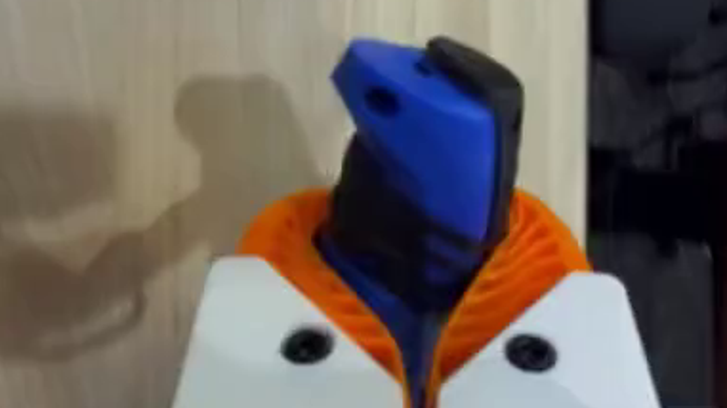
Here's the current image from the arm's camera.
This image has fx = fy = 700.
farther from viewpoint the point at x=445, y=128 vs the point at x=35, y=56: The point at x=35, y=56
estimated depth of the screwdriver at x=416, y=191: 156 millimeters
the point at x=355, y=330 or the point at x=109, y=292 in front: The point at x=355, y=330
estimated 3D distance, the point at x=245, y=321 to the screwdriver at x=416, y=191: 46 millimeters
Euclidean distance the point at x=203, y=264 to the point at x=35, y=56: 84 millimeters
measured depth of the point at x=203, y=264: 239 millimeters
